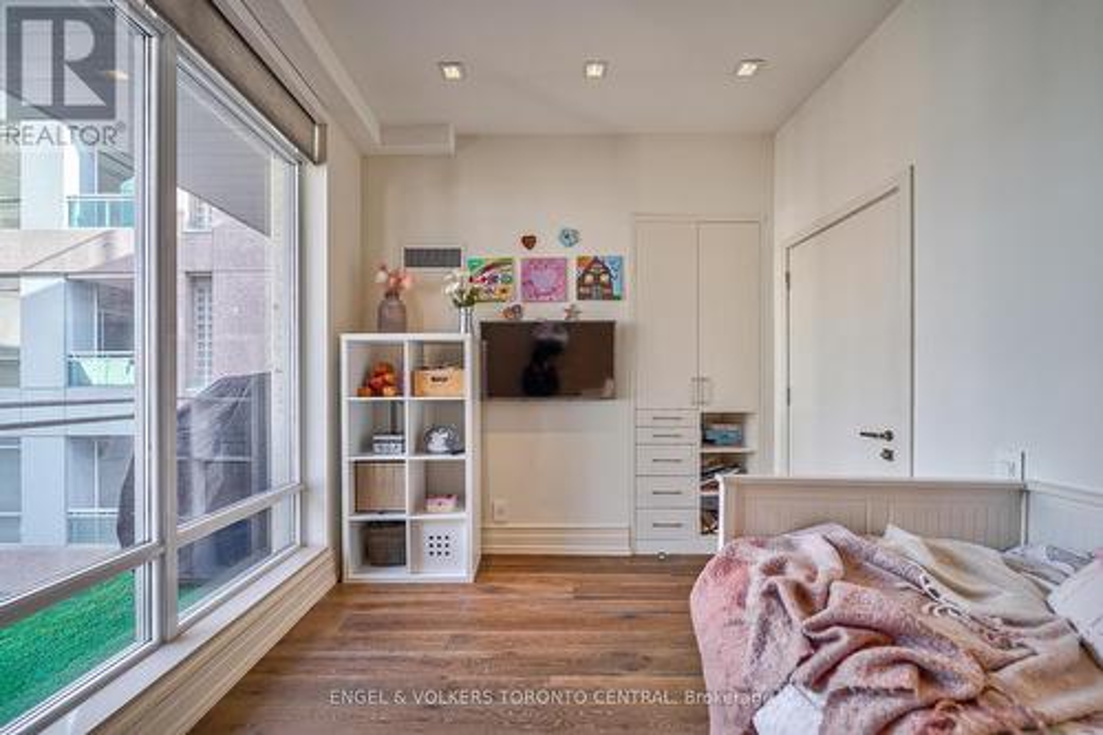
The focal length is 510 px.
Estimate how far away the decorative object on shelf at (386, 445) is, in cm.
302.5
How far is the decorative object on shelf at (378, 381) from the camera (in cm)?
305.3
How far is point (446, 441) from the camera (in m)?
3.078
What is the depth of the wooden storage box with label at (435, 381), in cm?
301.2
